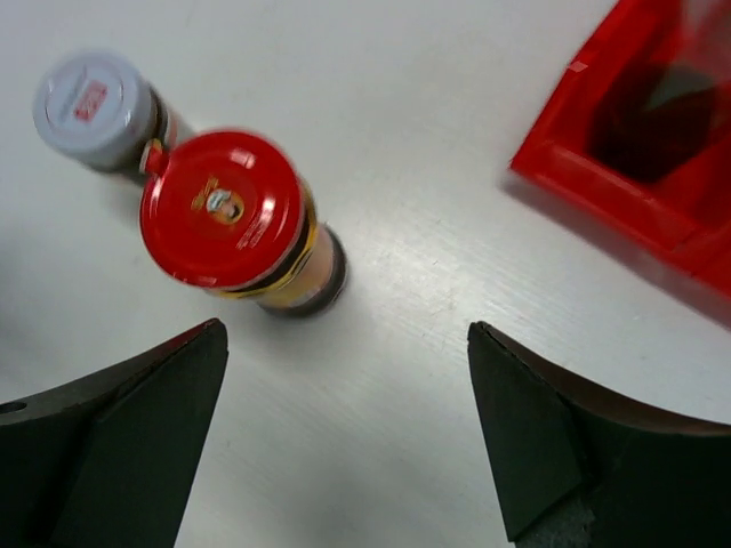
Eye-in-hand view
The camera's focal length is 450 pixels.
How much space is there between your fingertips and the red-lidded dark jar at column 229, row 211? 0.062 m
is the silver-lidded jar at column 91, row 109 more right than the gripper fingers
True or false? false
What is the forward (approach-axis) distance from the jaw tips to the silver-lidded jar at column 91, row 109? 0.129 m
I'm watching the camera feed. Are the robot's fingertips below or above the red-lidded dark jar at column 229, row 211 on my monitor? below
